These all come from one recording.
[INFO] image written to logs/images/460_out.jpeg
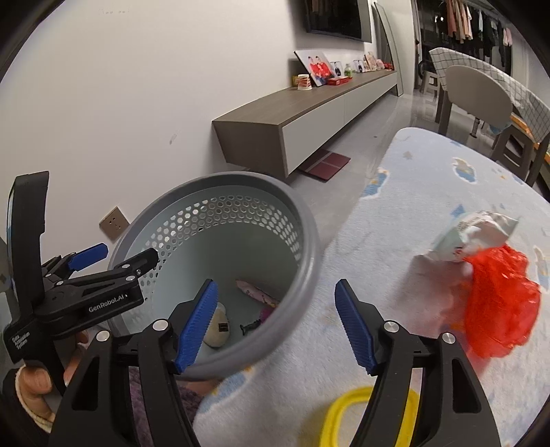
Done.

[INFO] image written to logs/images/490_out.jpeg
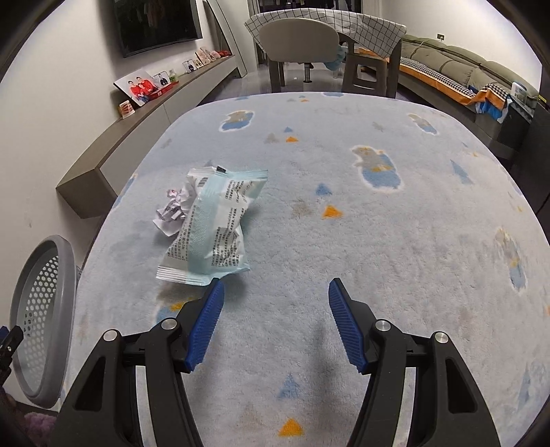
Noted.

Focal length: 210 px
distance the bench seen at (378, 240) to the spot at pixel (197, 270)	14.4 cm
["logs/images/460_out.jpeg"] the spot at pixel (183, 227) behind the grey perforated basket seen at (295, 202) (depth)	10.3 cm
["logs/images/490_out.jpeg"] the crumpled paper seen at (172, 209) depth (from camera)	17.1 cm
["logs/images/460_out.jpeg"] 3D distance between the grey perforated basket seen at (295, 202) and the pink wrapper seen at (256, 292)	25.4 cm
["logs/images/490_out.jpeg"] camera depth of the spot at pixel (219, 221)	14.4 cm
